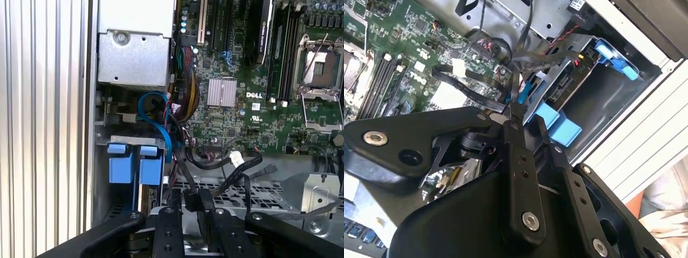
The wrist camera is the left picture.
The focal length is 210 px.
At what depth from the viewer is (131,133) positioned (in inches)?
9.12

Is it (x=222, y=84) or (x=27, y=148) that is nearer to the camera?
(x=222, y=84)

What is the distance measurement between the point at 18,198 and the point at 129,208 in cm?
22.8

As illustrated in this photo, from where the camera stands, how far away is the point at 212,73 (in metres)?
0.334

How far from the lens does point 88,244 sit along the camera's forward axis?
3.32 inches

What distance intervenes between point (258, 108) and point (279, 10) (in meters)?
0.148

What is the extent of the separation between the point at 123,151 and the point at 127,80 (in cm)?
6.7

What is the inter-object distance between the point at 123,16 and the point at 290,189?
1.014 feet

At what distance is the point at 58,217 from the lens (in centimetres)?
38.5

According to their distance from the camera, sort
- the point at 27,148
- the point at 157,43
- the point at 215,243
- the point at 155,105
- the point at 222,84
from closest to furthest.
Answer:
the point at 215,243 < the point at 157,43 < the point at 155,105 < the point at 222,84 < the point at 27,148

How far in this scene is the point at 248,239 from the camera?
0.085m

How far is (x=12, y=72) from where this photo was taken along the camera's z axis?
34.7 centimetres

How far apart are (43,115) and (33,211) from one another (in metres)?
0.177

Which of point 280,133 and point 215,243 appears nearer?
point 215,243

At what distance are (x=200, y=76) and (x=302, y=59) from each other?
6.49 inches

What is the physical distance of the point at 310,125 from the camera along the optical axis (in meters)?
0.318

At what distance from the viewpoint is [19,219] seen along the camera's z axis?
38.2 centimetres

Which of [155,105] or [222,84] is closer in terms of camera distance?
[155,105]

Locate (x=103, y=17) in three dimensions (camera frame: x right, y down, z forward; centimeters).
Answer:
(-6.0, -10.0, 18.5)

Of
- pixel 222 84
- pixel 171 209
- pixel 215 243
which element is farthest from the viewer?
pixel 222 84

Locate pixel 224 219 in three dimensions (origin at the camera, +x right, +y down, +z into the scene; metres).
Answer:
(0.026, 0.044, 0.105)

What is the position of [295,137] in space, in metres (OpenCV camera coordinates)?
(0.202, 0.009, 0.346)

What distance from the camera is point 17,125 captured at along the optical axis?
35.8 centimetres
